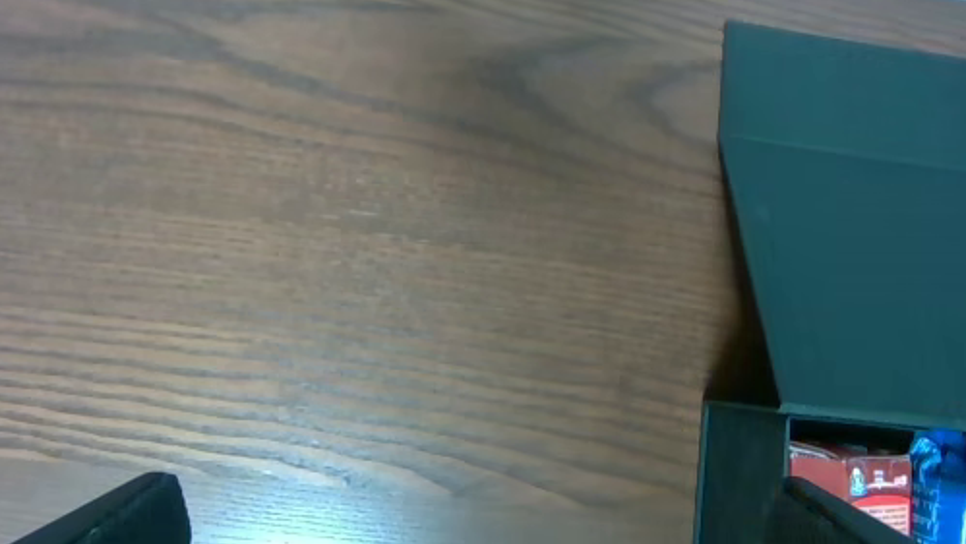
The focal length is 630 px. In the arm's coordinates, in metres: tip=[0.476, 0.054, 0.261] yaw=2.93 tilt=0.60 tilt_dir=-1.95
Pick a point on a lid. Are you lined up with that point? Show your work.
Lid: pixel (922, 320)
Where the gripper would land if it went straight down: (415, 406)
Gap right in the picture ≈ 0.271 m
Gap up in the picture ≈ 0.049 m
Picture right, in the arm's axes = (cos(yaw), sin(yaw)) = (cos(2.93), sin(2.93)) = (-0.978, 0.210)
Picture up, in the arm's axes = (-sin(yaw), cos(yaw)) = (-0.210, -0.978)
Move = gap right × picture right + gap up × picture up = 0.271 × (-0.978, 0.210) + 0.049 × (-0.210, -0.978) = (-0.275, 0.009) m
New position = tip + move = (0.476, 0.054) + (-0.275, 0.009) = (0.201, 0.063) m
Length of the move = √((-0.275)² + 0.009²) = 0.275 m
Lined up (within 0.02 m)? 0.275 ≥ 0.02, so no
